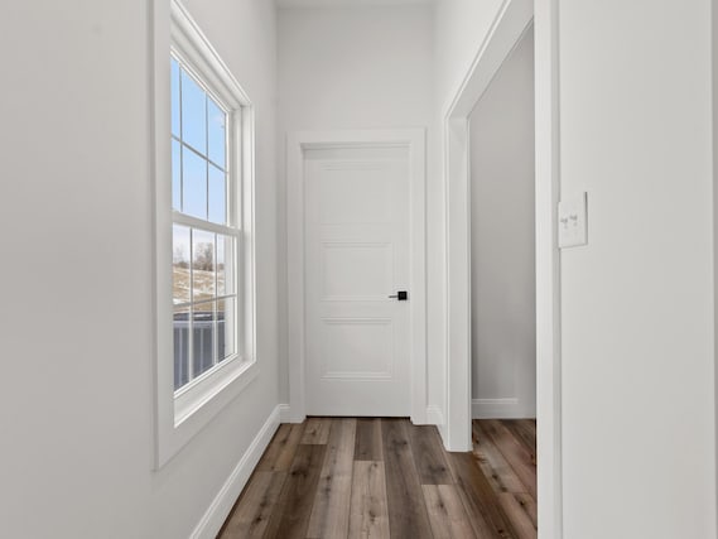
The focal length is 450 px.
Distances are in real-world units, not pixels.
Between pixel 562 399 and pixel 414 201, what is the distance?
2.17 m

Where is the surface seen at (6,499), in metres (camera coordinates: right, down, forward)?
(-0.64, 0.42, 0.80)

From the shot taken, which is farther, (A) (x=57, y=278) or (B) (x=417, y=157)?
(B) (x=417, y=157)

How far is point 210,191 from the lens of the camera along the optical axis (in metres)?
2.13

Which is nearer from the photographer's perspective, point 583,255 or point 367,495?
point 583,255

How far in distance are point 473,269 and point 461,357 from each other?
800 mm

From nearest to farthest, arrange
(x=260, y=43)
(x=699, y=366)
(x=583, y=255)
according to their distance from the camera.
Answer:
(x=699, y=366), (x=583, y=255), (x=260, y=43)

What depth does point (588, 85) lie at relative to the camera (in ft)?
3.25

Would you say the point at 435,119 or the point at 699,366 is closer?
the point at 699,366

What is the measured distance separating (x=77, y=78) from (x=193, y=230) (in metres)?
0.94

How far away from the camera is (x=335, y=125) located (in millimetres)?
3183

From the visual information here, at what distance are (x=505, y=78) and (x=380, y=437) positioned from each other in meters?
2.62

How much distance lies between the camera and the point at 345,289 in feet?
10.8

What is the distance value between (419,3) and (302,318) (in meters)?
2.37

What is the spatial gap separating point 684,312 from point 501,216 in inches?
104

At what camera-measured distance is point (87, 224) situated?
1029 millimetres

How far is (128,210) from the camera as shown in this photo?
1.21 meters

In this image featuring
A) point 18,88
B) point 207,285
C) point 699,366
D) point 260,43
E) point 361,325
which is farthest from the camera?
point 361,325

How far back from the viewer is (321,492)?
7.13 feet

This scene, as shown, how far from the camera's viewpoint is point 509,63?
3.22 metres

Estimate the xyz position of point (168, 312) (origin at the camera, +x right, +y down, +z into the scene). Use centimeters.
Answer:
(-61, 14, 143)

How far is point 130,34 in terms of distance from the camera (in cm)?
123

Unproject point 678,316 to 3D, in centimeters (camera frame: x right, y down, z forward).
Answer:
(50, 7, 71)
